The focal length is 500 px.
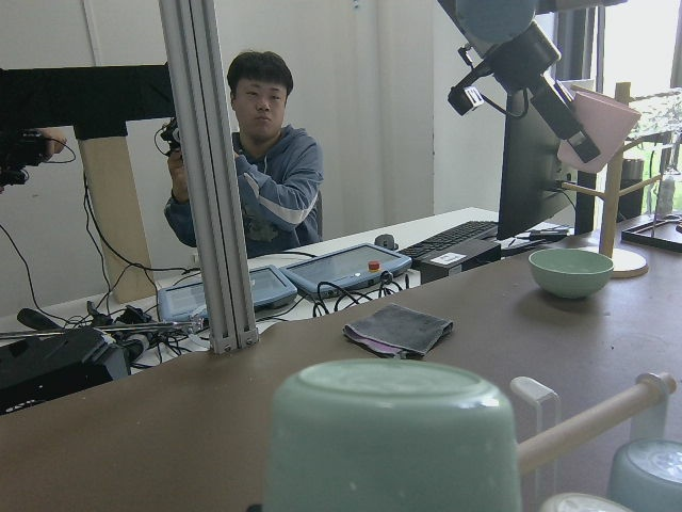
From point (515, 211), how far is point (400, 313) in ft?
1.435

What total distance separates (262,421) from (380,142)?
2.274 m

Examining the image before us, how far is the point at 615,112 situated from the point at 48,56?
2.282 metres

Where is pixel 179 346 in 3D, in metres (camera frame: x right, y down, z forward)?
(-0.319, 0.172, 0.976)

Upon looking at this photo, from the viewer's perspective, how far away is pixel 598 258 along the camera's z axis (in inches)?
33.87

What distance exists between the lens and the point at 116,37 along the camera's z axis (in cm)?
219.0

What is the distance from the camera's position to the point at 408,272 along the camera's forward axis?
1.278 m

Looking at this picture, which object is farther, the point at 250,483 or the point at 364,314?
the point at 364,314

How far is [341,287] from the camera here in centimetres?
115.5

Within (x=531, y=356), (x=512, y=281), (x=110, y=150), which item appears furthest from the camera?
(x=110, y=150)

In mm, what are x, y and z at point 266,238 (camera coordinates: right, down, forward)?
(-225, -62, 1498)

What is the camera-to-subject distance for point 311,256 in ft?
4.658

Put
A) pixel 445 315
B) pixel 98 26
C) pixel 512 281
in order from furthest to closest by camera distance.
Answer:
pixel 98 26, pixel 512 281, pixel 445 315

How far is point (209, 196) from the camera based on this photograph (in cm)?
66.0

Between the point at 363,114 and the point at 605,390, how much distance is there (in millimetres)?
2331

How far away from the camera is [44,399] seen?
667mm

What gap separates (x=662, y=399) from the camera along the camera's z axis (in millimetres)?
297

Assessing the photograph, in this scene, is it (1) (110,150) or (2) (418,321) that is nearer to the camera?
(2) (418,321)

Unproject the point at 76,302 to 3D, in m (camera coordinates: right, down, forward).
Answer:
(-0.661, 0.108, 1.234)

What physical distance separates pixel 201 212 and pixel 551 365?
500 millimetres

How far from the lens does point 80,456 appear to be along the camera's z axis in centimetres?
53.3

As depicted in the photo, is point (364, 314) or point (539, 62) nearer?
point (539, 62)

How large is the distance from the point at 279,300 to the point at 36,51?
70.18 inches
